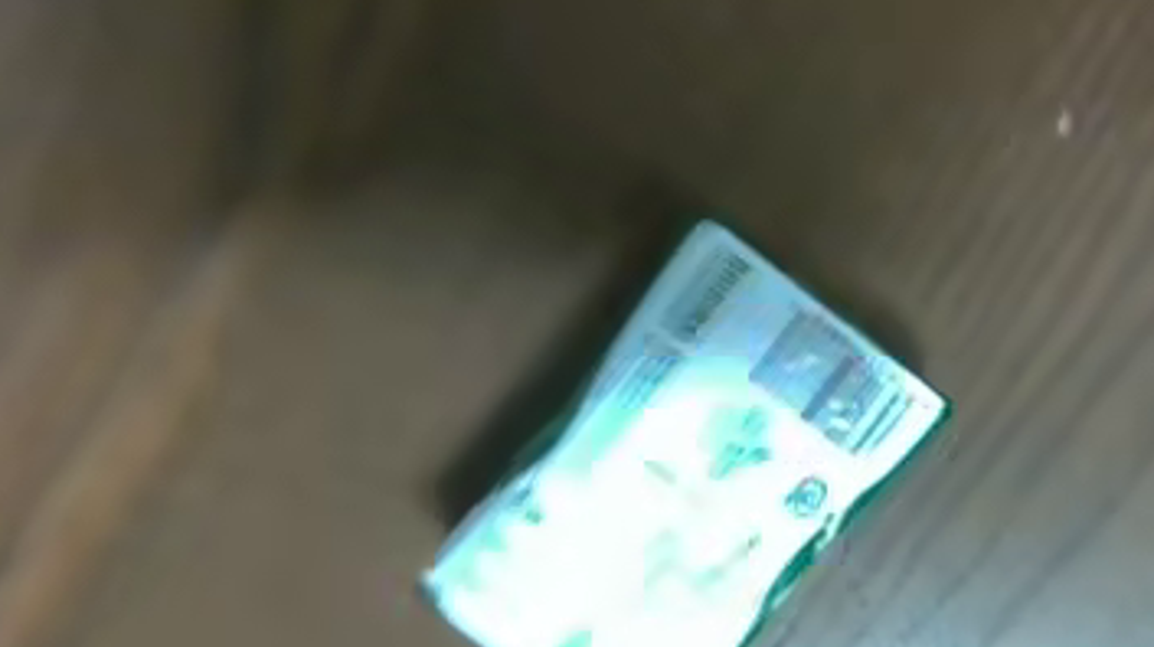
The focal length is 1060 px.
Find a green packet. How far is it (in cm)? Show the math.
Pixel: (612, 573)
Edge pixels: (573, 413), (788, 583)
Size in pixels = sqrt((788 - 573)^2 + (583 - 413)^2) = 274 px
Real size: about 4.8 cm
Distance from the camera = focal length * real size / size in pixels = 1060 * 4.8 / 274 = 18.6 cm
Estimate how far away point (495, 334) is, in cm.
21.4
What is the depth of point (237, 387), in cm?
22.3
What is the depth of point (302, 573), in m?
0.23
